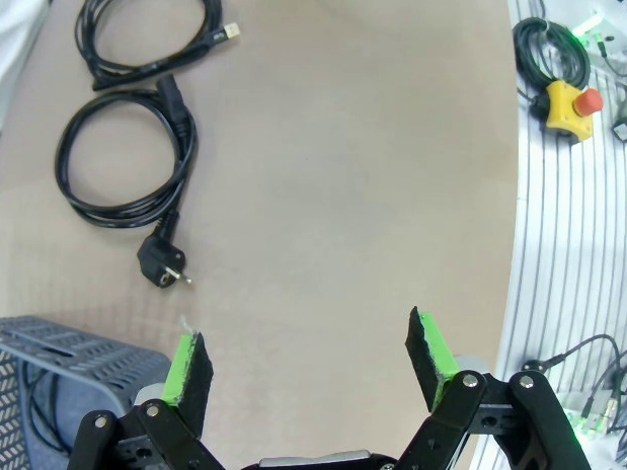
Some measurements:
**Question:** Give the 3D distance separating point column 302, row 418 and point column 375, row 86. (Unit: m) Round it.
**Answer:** 0.32

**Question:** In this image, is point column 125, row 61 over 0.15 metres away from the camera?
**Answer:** Yes.

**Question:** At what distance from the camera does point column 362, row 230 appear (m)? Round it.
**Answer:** 0.33

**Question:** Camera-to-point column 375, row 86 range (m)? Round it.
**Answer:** 0.34

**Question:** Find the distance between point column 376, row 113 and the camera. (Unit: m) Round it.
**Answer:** 0.33

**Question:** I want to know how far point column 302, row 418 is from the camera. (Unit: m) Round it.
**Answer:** 0.31

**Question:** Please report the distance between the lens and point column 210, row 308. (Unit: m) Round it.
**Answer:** 0.32

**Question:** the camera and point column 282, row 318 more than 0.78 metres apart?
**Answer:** No.

